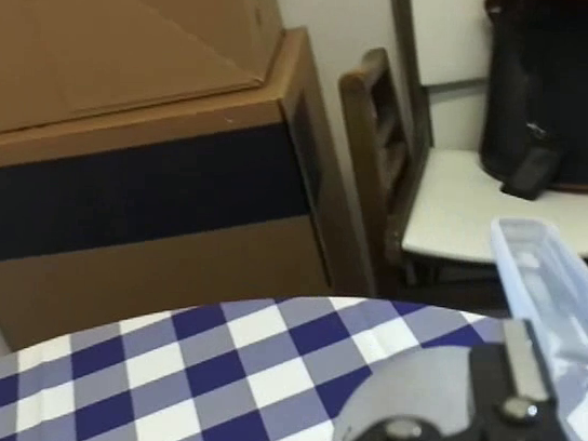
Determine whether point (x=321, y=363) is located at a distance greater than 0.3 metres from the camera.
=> yes
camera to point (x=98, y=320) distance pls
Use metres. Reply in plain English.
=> The distance between the lens and point (x=98, y=320) is 1.354 metres.
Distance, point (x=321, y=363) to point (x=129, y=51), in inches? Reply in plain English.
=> Point (x=321, y=363) and point (x=129, y=51) are 26.1 inches apart.
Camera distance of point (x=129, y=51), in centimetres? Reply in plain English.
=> Point (x=129, y=51) appears at a camera distance of 115.6 centimetres.
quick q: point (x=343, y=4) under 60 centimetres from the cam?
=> no
